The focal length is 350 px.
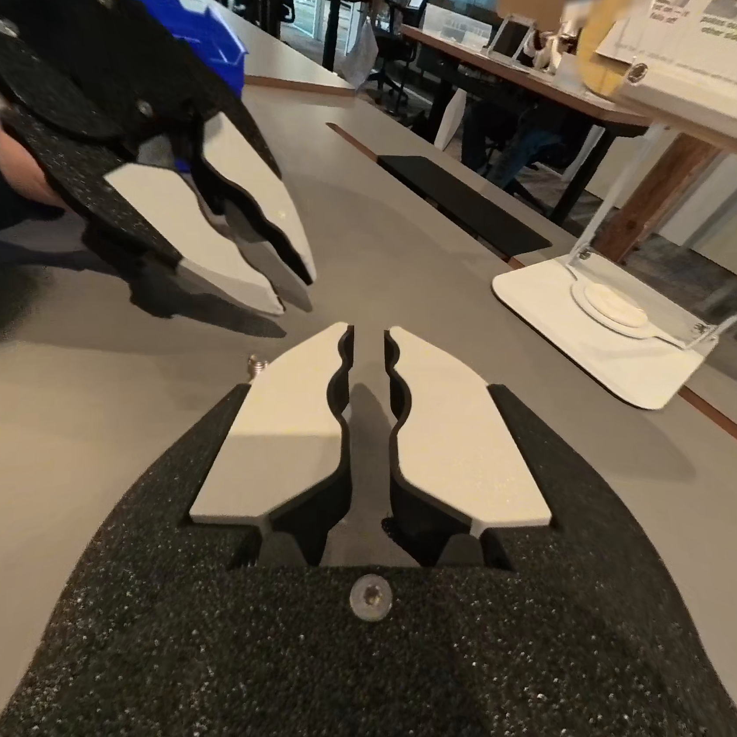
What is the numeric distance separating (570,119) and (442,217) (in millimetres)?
1455

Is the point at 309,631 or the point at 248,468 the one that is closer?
the point at 309,631

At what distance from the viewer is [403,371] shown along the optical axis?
3.92 inches

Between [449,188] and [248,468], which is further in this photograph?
[449,188]

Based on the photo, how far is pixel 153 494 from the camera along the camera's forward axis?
0.222 ft

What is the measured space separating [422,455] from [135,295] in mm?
223

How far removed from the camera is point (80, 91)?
0.133m

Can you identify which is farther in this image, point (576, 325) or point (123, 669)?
point (576, 325)

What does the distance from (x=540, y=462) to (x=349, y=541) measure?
0.363 ft

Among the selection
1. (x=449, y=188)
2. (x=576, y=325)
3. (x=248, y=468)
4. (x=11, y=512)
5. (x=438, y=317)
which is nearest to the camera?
(x=248, y=468)

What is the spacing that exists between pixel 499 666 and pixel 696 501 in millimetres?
258

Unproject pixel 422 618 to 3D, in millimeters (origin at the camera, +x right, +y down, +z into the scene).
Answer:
(7, 33, 48)

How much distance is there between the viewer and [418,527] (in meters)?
0.073

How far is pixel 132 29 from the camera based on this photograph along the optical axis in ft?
0.475

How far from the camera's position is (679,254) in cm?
267.6

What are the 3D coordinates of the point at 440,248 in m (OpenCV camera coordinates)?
(0.074, -0.124, 0.353)

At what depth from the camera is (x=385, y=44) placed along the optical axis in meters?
3.251

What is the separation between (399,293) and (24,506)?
0.803 feet

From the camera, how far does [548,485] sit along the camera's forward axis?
6.9 centimetres

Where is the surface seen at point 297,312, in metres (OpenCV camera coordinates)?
(-0.048, -0.040, 0.243)

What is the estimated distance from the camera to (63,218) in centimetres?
24.9

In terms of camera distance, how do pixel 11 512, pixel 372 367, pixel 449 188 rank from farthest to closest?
pixel 449 188
pixel 372 367
pixel 11 512

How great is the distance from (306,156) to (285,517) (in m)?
0.468
